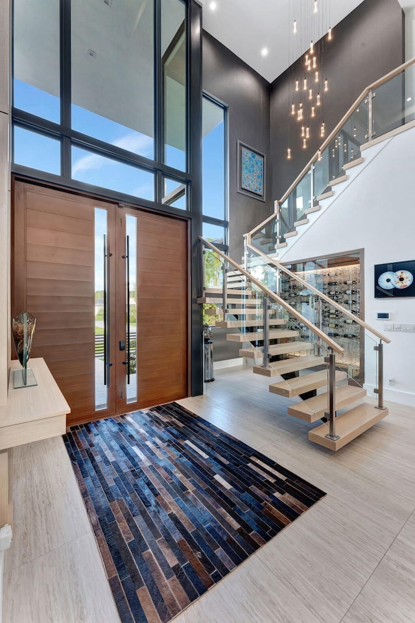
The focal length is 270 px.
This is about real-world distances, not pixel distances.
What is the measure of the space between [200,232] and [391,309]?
328 centimetres

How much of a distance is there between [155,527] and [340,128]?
6.86 metres

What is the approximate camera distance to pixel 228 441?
2906 mm

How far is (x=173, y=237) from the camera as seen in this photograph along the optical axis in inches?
163

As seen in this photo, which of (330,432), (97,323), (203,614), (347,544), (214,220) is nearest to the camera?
(203,614)

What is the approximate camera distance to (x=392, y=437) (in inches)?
118

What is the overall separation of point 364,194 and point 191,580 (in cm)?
541

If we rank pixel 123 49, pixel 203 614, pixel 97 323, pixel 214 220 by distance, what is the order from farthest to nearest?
pixel 214 220, pixel 123 49, pixel 97 323, pixel 203 614

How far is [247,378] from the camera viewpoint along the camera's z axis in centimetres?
547

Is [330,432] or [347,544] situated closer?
[347,544]

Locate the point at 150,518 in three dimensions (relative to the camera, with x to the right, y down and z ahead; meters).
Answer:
(-0.40, 1.47, 1.90)

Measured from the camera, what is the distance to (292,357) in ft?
11.6

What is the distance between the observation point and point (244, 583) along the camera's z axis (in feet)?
4.71

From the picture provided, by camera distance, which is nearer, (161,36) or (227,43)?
(161,36)

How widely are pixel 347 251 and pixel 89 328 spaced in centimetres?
443

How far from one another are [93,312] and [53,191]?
4.88ft

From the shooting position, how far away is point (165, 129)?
4.11 meters

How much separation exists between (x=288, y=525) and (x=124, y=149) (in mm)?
4377

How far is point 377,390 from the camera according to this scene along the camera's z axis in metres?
3.58

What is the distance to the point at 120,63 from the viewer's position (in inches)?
161

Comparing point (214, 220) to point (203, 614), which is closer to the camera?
point (203, 614)

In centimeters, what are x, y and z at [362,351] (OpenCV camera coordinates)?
(225, 58, 389)

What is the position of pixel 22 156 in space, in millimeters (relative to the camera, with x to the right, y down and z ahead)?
(-2021, -1689, 2914)
